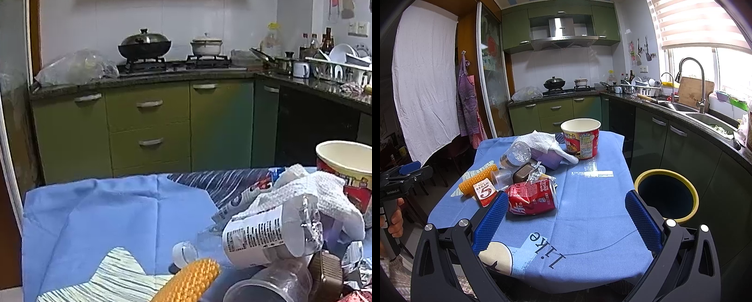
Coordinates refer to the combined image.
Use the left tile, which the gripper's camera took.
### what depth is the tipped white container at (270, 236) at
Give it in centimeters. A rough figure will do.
30

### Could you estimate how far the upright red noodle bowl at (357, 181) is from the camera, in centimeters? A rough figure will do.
42

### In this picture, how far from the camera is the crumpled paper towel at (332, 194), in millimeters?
351

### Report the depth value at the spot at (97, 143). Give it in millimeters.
1820

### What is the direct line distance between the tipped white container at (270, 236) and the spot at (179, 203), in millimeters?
263

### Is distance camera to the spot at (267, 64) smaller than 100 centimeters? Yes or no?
no

